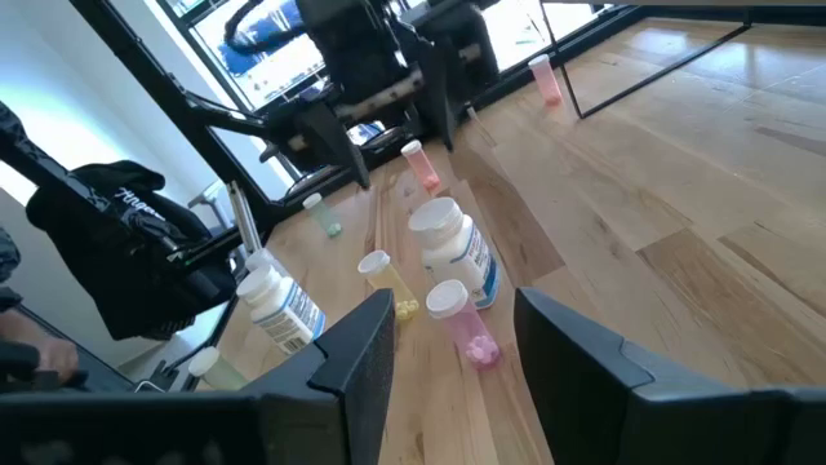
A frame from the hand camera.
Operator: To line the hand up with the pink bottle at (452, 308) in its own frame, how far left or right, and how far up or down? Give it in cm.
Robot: 1cm right and 7cm down
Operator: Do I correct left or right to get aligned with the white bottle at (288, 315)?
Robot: Left
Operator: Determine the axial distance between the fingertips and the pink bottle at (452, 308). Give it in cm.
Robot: 12cm
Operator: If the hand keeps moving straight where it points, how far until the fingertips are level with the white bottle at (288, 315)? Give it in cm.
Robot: 23cm
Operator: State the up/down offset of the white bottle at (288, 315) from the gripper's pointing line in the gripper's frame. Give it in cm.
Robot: 14cm down
